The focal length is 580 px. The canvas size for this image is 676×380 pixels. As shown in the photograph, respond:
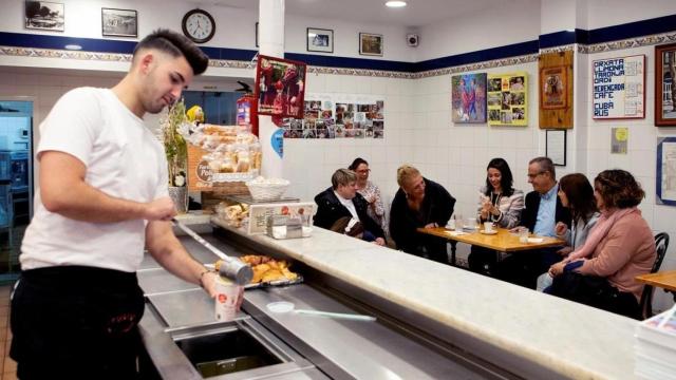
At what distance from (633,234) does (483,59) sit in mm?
3449

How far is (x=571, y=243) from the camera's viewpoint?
4.96 metres

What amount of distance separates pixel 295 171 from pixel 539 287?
3.39 meters

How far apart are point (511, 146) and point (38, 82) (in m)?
5.23

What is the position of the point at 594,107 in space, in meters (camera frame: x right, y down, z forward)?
(2.43, -0.79, 5.54)

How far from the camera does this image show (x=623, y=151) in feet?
17.5

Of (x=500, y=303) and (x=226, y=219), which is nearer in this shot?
(x=500, y=303)

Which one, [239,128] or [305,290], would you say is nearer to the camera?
[305,290]

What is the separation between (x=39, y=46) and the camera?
5.86 m

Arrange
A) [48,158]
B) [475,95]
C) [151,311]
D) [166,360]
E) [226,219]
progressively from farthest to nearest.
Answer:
[475,95] > [226,219] > [151,311] > [166,360] > [48,158]

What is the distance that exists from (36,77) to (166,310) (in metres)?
4.81

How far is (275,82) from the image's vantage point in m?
3.57

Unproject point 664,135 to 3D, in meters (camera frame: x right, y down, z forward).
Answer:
(2.80, -0.47, 5.02)

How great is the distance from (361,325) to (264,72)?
1.84m

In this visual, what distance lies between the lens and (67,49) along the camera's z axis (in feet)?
19.5

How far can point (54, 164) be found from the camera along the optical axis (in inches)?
58.7

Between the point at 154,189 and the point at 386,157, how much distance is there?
240 inches

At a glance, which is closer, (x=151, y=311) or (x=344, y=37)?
(x=151, y=311)

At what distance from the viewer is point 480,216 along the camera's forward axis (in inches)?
229

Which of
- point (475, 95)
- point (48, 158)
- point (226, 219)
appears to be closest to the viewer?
point (48, 158)

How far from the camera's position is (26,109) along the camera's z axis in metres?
6.38

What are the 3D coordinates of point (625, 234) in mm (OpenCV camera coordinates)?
(1914, 299, 3889)

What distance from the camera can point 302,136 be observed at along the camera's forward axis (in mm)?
7176
